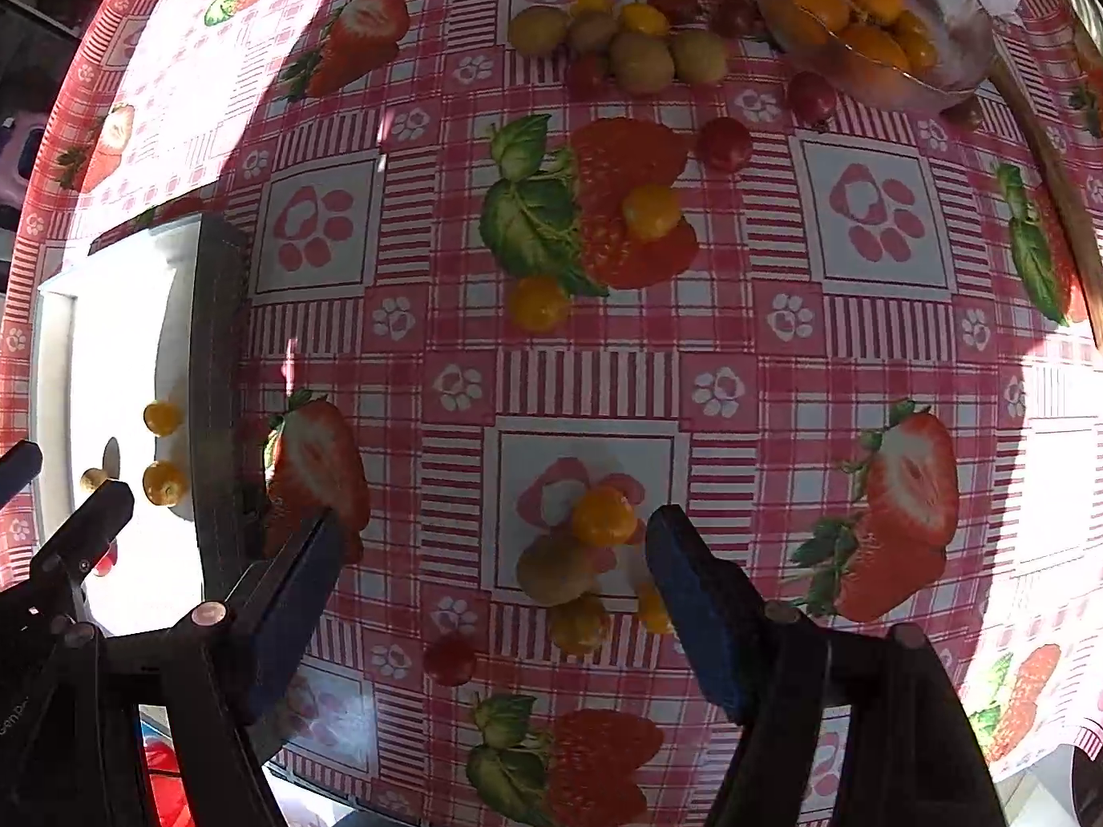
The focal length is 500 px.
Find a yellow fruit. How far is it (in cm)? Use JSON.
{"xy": [606, 520], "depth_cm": 15.7}
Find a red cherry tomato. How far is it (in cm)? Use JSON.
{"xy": [450, 658], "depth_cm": 17.2}
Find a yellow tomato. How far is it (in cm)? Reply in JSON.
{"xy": [650, 209], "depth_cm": 15.8}
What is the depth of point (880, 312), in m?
0.15
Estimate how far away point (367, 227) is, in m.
0.21
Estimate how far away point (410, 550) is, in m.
0.19
